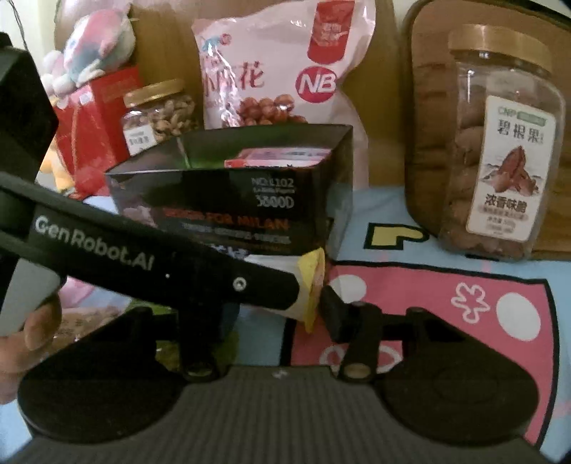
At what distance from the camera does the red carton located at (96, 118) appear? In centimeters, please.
30.2 centimeters
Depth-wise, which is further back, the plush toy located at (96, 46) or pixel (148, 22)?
pixel (148, 22)
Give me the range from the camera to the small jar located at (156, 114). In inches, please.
11.3 inches
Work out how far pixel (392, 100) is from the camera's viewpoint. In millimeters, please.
269 millimeters
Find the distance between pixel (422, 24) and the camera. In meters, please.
0.193 meters
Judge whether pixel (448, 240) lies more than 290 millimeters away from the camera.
nope
